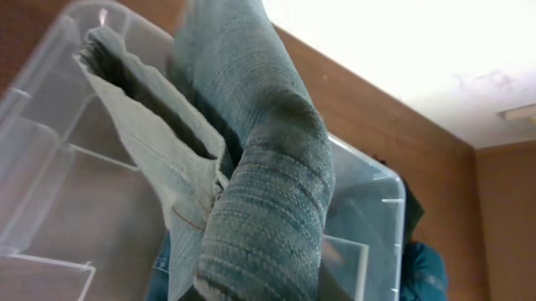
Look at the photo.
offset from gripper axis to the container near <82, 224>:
Left: 183 mm and down: 109 mm.
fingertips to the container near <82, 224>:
251 mm.
